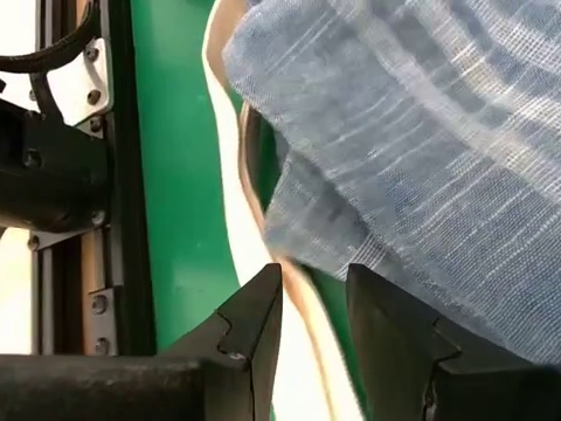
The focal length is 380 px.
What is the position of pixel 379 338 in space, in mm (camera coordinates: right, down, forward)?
(20, 26, 77)

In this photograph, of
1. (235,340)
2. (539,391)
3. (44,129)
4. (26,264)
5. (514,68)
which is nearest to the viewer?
(539,391)

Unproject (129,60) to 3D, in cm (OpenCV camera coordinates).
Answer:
(-9.7, -9.7, 24.0)

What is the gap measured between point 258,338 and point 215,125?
16.0 centimetres

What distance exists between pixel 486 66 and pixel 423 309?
93 millimetres

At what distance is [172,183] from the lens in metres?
0.209

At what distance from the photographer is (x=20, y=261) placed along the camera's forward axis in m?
0.241

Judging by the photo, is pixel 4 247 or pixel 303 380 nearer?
pixel 303 380

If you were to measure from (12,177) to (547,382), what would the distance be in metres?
0.184

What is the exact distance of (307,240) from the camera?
13.4 cm

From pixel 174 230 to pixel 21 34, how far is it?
9.27 inches

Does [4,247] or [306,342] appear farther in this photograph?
[4,247]

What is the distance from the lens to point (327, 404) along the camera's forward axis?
0.141m

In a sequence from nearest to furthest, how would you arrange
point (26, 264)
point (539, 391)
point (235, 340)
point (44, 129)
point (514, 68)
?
point (539, 391)
point (235, 340)
point (514, 68)
point (44, 129)
point (26, 264)

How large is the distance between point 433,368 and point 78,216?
7.28 inches

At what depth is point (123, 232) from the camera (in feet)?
0.636

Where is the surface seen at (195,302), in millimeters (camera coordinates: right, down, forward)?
(-42, 46, 186)

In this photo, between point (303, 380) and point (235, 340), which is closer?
point (235, 340)

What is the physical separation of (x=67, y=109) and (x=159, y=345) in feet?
0.497

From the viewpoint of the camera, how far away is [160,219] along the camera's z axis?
8.14 inches

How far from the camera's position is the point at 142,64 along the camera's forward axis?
0.791 feet

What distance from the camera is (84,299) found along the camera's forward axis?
0.662 feet

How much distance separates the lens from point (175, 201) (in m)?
0.205
